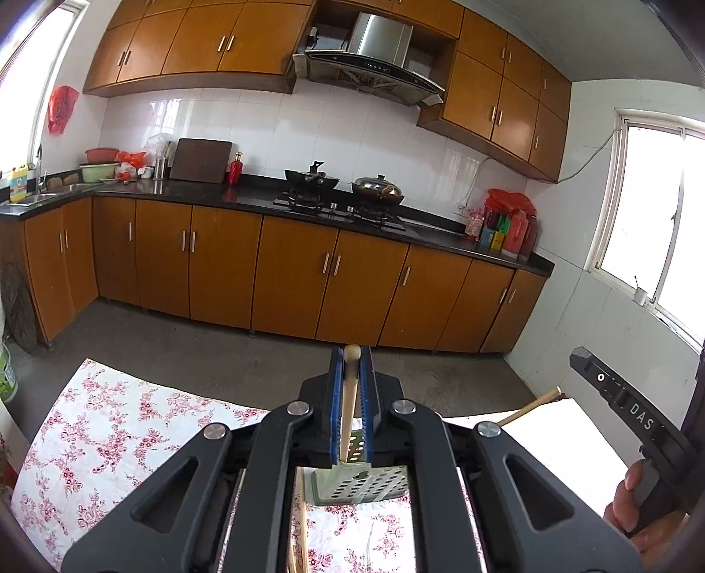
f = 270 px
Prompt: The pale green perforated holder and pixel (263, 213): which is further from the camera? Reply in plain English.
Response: Pixel (263, 213).

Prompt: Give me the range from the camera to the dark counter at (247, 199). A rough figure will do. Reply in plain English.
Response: 4 ft from the camera.

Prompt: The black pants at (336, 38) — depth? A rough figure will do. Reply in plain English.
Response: The camera can't see the black pants from here.

